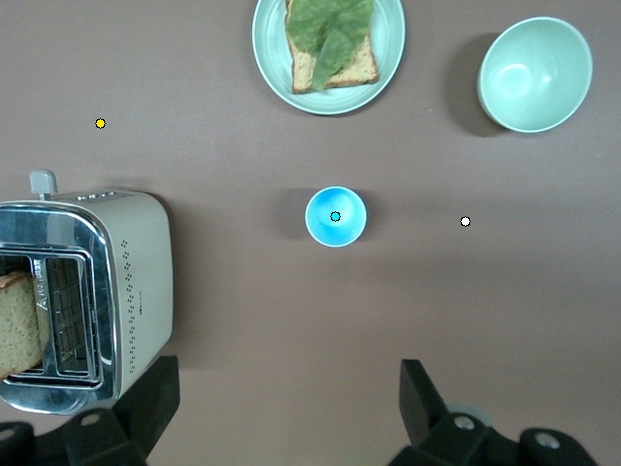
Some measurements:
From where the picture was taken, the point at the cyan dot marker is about 552 mm away.
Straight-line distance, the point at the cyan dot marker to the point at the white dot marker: 193 mm.
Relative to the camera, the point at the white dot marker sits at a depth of 556 mm.
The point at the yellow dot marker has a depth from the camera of 544 mm.
